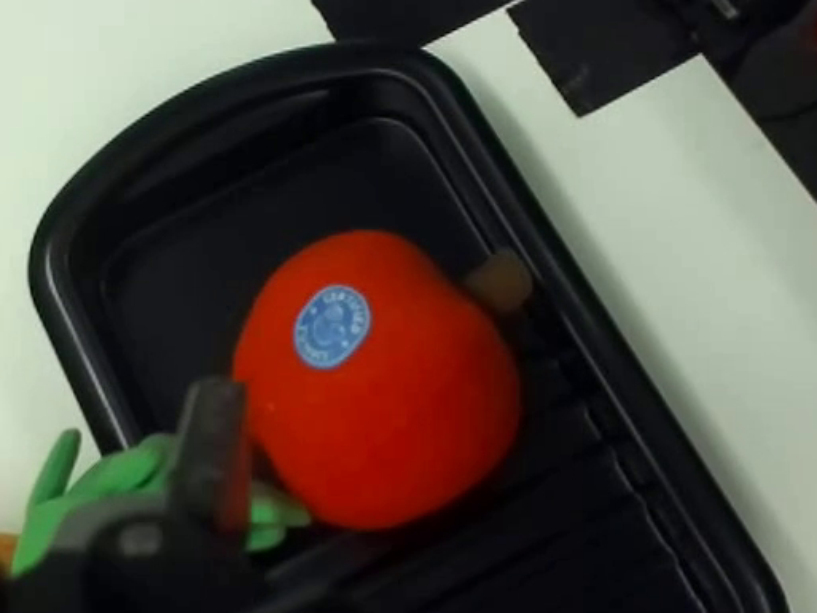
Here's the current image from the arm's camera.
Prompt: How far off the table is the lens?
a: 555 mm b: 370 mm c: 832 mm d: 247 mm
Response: b

